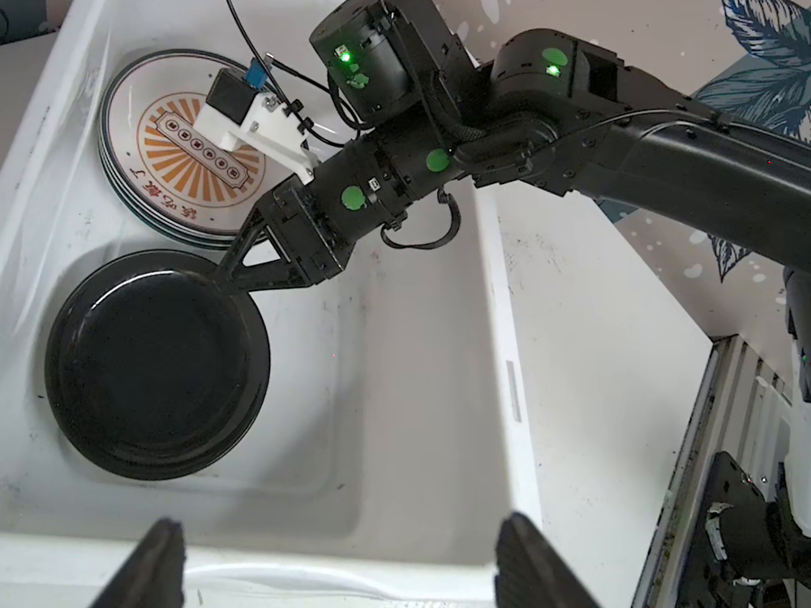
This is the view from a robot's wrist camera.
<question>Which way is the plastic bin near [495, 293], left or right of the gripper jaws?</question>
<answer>Right.</answer>
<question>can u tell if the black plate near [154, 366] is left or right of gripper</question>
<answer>Left.</answer>
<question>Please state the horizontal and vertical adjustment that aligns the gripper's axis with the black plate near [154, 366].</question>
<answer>128 millimetres left and 171 millimetres down.</answer>
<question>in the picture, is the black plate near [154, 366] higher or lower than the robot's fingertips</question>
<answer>Higher.</answer>
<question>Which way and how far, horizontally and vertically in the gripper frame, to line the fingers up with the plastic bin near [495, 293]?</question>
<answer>114 millimetres right and 124 millimetres down.</answer>
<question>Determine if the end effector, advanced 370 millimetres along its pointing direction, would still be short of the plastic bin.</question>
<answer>No.</answer>
